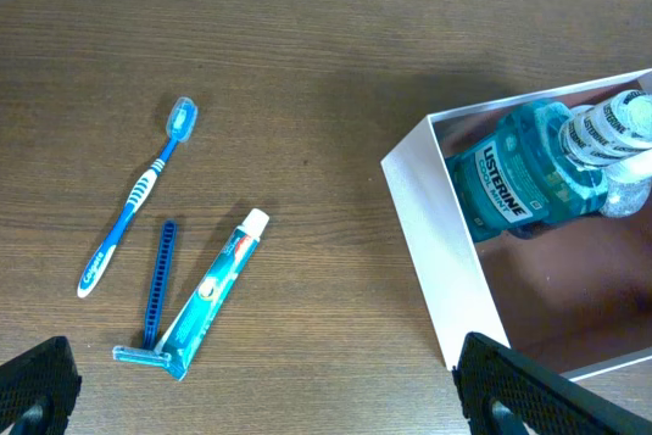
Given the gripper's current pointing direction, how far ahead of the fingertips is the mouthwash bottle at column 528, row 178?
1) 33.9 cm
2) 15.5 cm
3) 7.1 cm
2

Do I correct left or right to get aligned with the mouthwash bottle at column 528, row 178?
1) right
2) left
1

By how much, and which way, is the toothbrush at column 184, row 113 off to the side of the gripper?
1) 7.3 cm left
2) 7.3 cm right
1

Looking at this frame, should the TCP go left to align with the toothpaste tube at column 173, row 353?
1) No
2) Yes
2

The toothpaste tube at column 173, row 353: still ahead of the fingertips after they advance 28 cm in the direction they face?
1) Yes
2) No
2

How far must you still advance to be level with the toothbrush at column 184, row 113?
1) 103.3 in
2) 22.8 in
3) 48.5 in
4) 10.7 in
4

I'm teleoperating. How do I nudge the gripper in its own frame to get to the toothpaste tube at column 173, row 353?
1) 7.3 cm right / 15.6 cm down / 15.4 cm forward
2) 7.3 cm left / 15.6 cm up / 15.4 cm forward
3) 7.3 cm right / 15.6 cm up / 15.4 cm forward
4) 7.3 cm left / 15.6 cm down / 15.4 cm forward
4

